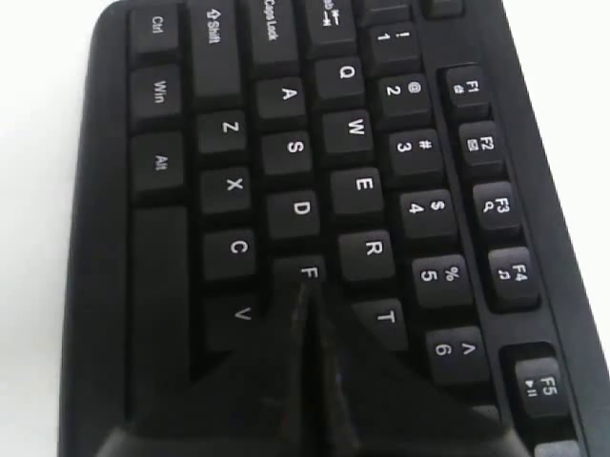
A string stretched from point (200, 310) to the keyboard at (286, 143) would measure 54mm.
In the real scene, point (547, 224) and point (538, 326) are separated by 29mm, point to point.
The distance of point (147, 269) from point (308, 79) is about 76mm.
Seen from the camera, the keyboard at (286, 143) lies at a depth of 141mm.
